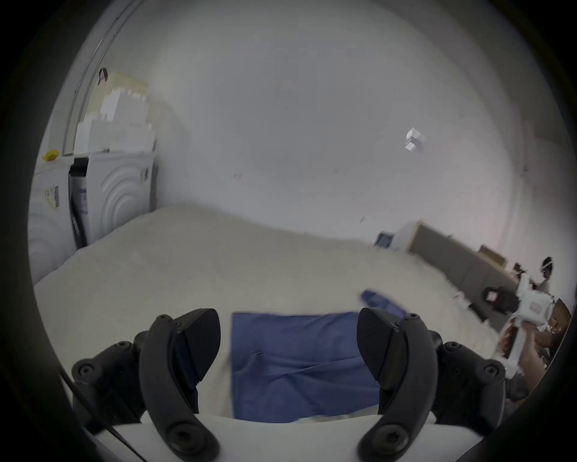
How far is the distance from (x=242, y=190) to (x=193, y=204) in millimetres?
374

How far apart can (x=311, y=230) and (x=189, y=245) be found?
86.3 centimetres

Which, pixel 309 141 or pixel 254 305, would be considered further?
pixel 309 141

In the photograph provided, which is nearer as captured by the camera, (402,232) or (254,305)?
(254,305)

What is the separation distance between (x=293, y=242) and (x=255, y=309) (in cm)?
63.2

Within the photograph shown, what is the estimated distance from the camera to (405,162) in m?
1.174

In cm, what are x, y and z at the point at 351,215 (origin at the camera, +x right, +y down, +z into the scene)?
(48.8, -12.7, 127.1)

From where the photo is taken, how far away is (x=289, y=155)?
1071mm

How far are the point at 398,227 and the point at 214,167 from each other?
1.612 metres

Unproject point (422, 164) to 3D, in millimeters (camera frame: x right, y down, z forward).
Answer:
(1244, -624, 1196)

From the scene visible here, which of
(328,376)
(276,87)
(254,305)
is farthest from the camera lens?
(276,87)

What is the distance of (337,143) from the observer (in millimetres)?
1075

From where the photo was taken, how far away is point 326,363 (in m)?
0.322

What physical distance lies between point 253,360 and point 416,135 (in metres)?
1.860

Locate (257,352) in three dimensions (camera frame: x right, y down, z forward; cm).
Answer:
(-7.1, 27.3, 32.0)

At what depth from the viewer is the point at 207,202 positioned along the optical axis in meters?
1.101

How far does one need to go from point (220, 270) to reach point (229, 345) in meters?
0.300

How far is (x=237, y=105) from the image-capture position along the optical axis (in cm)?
90.6

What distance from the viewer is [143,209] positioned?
0.861 metres

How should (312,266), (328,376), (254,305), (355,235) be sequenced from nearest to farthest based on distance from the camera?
1. (328,376)
2. (254,305)
3. (312,266)
4. (355,235)

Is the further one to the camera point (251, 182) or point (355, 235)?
point (355, 235)

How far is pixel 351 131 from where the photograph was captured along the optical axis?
105.2 cm

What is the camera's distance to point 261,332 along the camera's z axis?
377 mm
